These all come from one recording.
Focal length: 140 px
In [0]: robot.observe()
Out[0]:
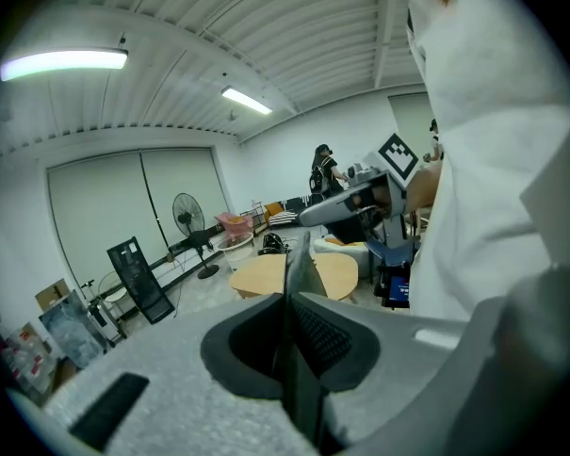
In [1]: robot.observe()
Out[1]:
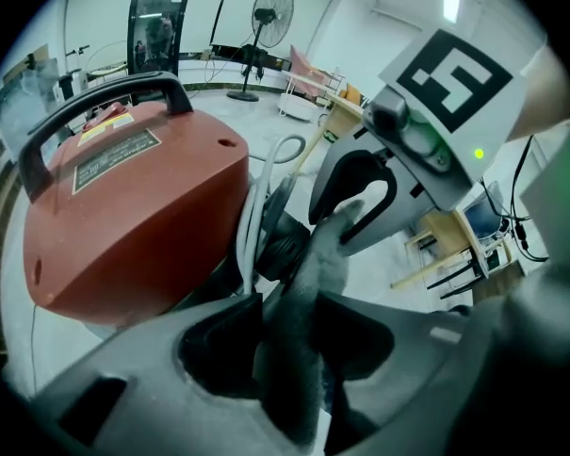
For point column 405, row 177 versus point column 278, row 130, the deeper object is point column 278, row 130.
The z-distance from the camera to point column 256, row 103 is 1.36 m.
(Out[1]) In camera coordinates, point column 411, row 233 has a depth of 1.00 m.
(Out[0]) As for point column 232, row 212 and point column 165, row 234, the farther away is point column 232, row 212.
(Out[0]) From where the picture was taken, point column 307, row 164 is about 3.41 m away.
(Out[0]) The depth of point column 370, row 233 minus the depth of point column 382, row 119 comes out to -2.13 m.
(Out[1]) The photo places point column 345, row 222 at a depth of 0.14 m.
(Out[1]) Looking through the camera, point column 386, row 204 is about 0.10 m away.
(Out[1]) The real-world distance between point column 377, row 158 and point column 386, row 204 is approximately 0.04 m.
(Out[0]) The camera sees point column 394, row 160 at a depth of 0.14 m.
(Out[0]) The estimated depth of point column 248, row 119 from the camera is 2.99 m.
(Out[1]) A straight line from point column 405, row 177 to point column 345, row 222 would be 0.07 m long.
